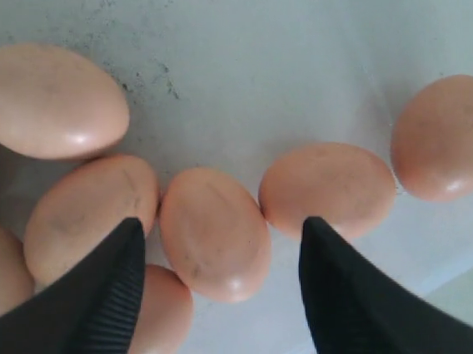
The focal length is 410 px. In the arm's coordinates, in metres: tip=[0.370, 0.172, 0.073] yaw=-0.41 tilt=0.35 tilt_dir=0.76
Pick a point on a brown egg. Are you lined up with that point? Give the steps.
Brown egg: pixel (212, 247)
Spot straight below the gripper: (210, 216)
Offset right in the picture ≈ 0.000 m
Offset up in the picture ≈ -0.011 m
Picture right, in the arm's axes = (cos(yaw), sin(yaw)) = (cos(-0.41), sin(-0.41)) = (0.917, -0.399)
Picture up, in the arm's axes = (-sin(yaw), cos(yaw)) = (0.399, 0.917)
Move = offset right · picture right + offset up · picture up = 0.000 · (0.917, -0.399) + (-0.011) · (0.399, 0.917) = (-0.004, -0.010) m
New position = tip + move = (0.370, 0.172) + (-0.004, -0.010) = (0.366, 0.162) m
Length of the move = √((-0.004)² + (-0.010)²) = 0.011 m
Lined up (within 0.02 m)? 0.011 < 0.02, so yes
